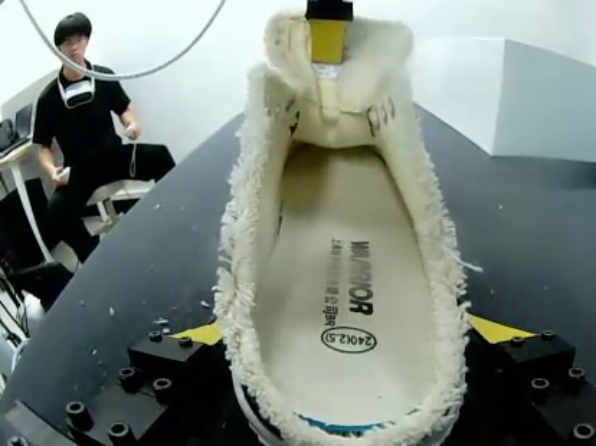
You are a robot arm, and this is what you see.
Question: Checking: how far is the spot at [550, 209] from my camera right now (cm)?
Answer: roughly 18.7 centimeters

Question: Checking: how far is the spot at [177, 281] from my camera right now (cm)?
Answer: roughly 16.5 centimeters

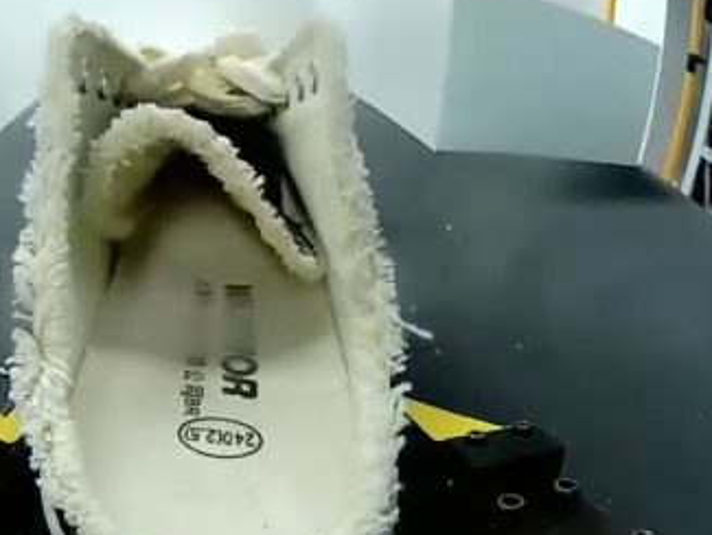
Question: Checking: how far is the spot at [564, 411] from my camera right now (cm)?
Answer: roughly 14.8 centimeters

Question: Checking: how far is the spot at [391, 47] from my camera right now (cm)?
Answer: roughly 40.4 centimeters

